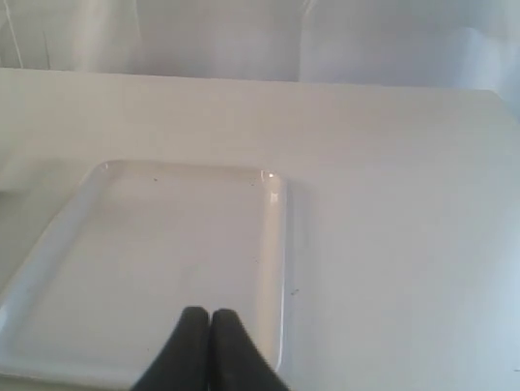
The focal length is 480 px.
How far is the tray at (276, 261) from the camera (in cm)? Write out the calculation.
Actual size: about 20.6 cm
Edge pixels: (19, 268), (284, 285)
Size in the image = sqrt((284 - 19)^2 + (285 - 268)^2) = 266 px
Distance from the camera = focal length * actual size / size in the image = 480 * 20.6 / 266 = 37.2 cm
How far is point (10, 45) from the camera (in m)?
0.74
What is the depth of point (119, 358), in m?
0.31
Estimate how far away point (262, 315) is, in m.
0.34
